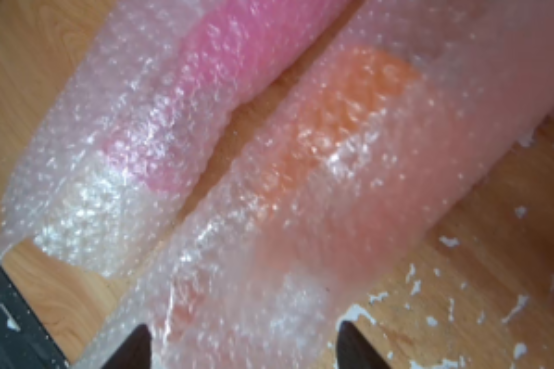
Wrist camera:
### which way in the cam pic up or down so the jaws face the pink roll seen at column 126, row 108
up

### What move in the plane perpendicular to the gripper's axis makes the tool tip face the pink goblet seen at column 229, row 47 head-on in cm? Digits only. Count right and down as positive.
(-1.0, -7.7)

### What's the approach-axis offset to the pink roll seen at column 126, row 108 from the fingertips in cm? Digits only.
7.5

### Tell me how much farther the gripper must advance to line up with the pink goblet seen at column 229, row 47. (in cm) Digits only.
9.0

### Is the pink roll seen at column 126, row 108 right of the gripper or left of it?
left

